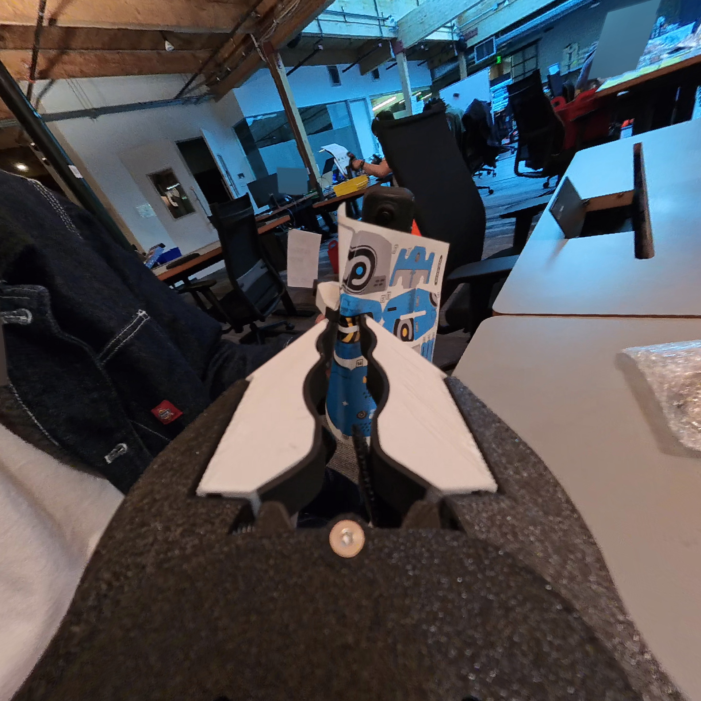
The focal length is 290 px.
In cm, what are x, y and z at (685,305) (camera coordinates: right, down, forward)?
(37.0, -5.0, 32.6)

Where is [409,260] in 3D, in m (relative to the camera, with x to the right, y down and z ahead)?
(0.030, -0.047, 0.153)

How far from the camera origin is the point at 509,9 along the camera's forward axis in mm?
4940

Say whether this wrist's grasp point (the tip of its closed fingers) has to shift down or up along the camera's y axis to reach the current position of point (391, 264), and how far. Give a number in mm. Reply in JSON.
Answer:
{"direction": "up", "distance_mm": 28}

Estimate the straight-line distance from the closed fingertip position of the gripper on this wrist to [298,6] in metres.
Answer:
6.623

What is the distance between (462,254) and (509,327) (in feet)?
2.181

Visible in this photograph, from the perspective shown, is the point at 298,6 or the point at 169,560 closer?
the point at 169,560

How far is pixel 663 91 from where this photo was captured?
1881 millimetres

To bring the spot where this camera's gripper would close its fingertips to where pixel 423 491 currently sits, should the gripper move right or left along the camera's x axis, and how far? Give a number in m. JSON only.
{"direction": "right", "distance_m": 0.017}

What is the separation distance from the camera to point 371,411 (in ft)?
0.534

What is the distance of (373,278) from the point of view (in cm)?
14.3

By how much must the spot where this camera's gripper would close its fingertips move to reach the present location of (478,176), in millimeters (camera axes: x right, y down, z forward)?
(2150, -2901, 4788)

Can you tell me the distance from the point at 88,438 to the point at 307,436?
26.2cm

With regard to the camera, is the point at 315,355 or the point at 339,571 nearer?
the point at 339,571

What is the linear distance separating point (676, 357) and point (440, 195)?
0.810 meters

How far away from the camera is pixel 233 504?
6.1cm

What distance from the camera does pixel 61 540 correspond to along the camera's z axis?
21.5 centimetres

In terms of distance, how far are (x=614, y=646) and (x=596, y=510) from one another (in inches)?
8.54

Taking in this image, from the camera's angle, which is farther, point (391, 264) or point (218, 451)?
point (391, 264)

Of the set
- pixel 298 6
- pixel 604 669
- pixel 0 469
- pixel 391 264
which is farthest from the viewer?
pixel 298 6

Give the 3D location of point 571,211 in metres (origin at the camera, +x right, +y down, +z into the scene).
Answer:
(0.461, -0.289, 0.613)

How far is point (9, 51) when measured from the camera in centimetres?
354.2

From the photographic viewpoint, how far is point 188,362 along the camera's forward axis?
0.353 m

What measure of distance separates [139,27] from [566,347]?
5998 mm

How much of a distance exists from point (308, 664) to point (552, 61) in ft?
25.424

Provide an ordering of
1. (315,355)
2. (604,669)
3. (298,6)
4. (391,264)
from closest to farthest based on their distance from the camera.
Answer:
(604,669)
(315,355)
(391,264)
(298,6)

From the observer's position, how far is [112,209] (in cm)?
489.4
